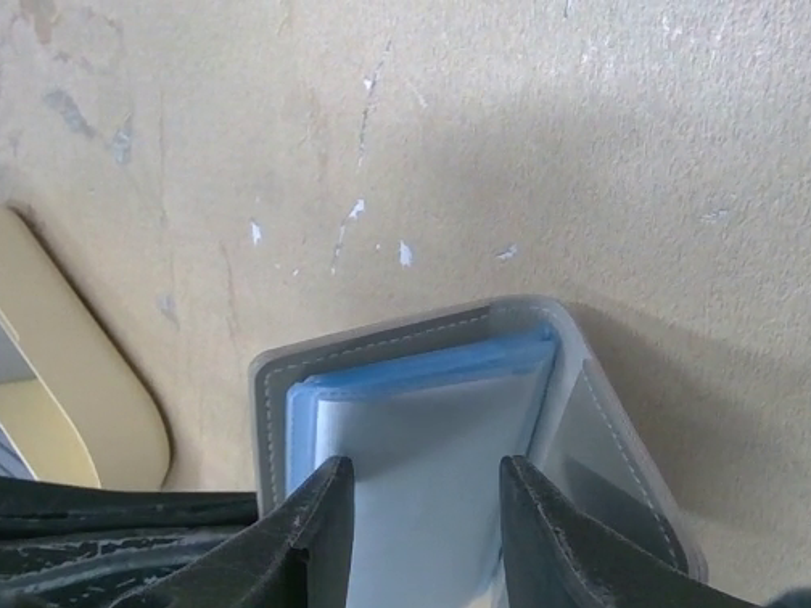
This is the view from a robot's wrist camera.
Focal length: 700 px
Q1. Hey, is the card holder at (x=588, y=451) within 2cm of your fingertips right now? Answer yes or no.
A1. no

